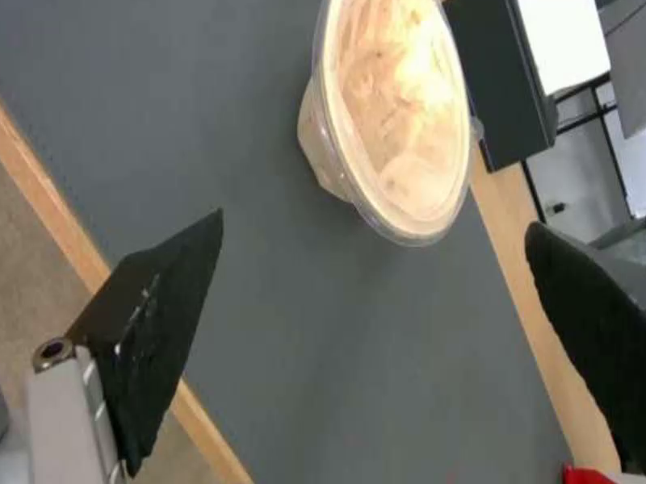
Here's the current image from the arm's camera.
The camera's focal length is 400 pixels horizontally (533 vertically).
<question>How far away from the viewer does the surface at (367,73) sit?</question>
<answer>About 30.4 cm.</answer>
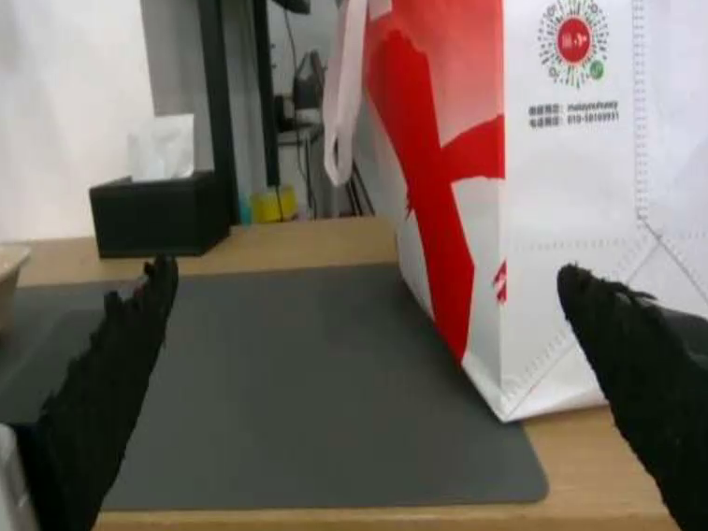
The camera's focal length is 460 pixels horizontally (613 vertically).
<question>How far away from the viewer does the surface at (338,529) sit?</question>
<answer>About 28.4 cm.</answer>
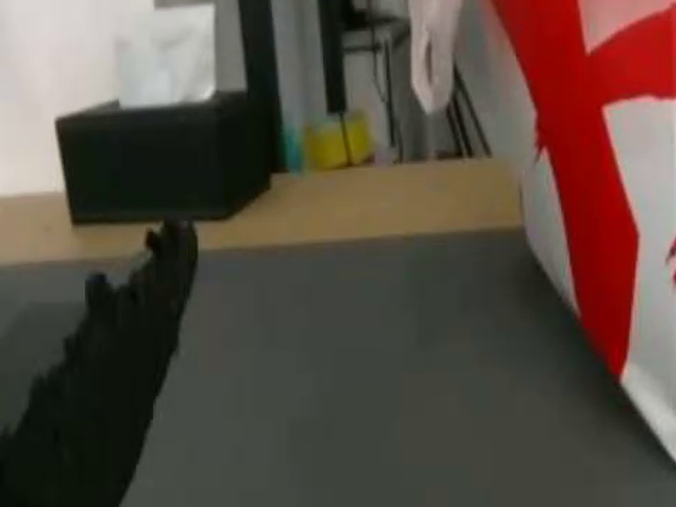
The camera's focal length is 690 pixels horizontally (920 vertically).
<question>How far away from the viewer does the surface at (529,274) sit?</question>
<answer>About 54.8 cm.</answer>
